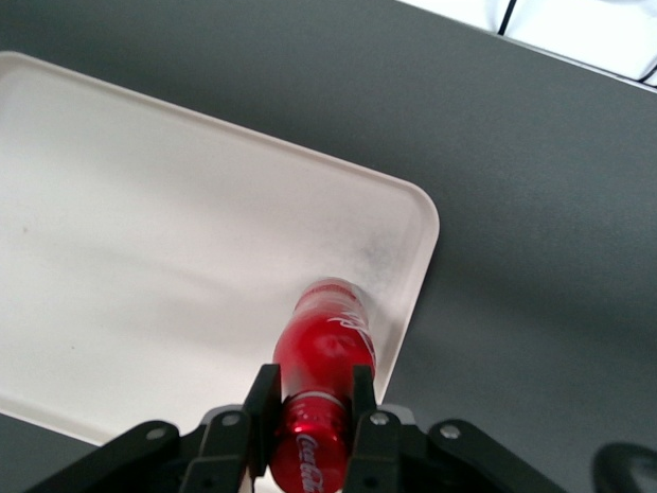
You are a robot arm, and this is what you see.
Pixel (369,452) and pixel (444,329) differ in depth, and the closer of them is pixel (369,452).
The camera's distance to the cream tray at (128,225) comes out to 323 mm.
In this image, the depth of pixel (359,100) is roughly 319 mm.
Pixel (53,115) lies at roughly 325 mm from the camera.
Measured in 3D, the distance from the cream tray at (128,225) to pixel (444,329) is 261 mm.
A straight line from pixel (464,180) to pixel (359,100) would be 103 mm long.
